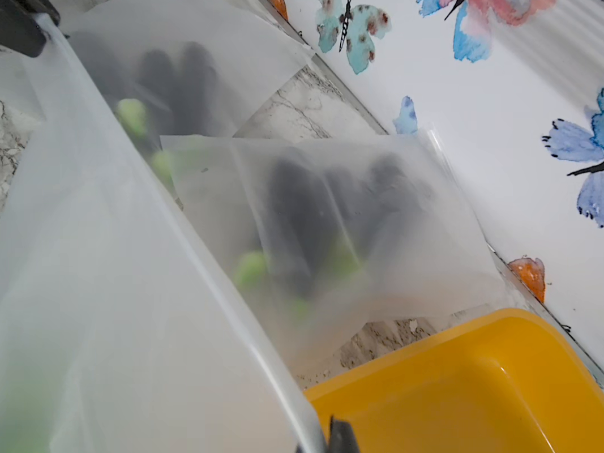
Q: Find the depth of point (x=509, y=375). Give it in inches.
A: Close to 13.8 inches.
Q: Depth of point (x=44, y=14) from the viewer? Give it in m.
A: I'd estimate 0.143 meters.
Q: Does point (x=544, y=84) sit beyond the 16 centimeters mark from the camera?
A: yes
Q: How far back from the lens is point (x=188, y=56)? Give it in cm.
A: About 44.1 centimeters from the camera.
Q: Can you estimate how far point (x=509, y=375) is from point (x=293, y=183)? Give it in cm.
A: Estimated: 26.8 centimeters.
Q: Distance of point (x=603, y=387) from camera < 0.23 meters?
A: no
